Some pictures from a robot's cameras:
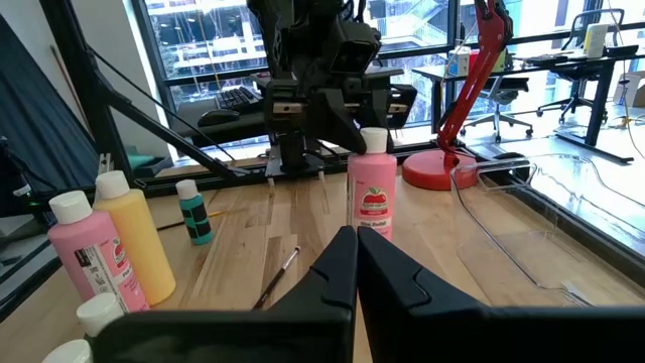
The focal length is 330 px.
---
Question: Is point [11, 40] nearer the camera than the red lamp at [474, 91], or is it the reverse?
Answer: red lamp at [474, 91]

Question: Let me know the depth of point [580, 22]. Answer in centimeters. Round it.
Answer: 328

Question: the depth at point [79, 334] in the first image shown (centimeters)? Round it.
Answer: 36

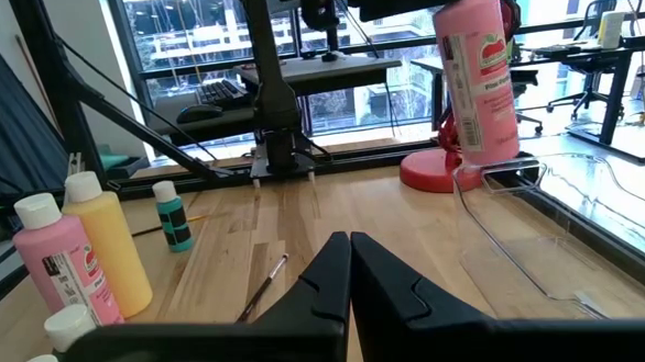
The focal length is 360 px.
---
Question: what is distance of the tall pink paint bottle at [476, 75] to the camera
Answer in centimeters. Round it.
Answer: 28

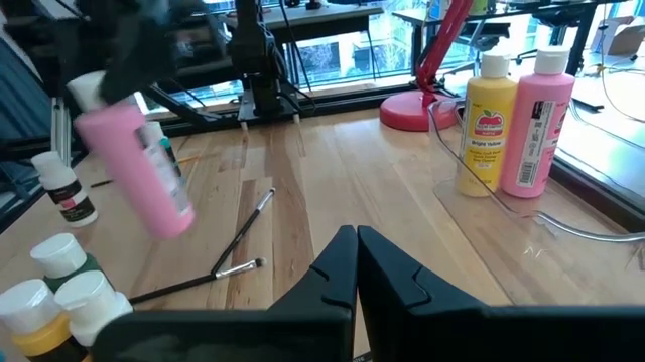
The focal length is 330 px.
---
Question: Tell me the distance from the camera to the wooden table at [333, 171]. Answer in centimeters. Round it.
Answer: 49

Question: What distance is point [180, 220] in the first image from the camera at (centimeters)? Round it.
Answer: 59

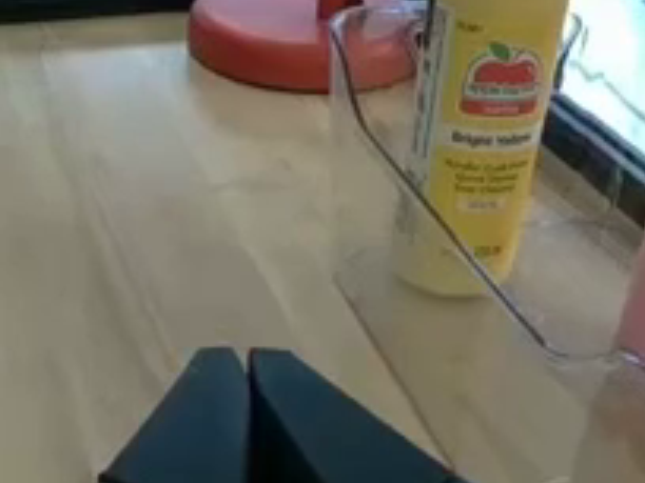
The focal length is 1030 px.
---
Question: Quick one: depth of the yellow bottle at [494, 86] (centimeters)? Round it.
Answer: 38

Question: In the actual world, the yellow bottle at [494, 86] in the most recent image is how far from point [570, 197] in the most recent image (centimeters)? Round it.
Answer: 15

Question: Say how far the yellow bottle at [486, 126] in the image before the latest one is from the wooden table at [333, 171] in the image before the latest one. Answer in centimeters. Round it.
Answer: 22

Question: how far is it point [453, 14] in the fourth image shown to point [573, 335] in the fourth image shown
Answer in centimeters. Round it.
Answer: 14

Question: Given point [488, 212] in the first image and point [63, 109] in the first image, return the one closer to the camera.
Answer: point [488, 212] in the first image

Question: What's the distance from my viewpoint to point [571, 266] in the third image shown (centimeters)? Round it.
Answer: 30

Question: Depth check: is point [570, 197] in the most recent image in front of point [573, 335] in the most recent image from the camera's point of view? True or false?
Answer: false

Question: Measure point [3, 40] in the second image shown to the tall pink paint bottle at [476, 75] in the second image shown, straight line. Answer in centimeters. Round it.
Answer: 387

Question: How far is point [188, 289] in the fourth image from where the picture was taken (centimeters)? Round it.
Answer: 42

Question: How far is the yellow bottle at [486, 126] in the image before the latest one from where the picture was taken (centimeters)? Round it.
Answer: 35

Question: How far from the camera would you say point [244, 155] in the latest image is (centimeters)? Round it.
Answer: 52

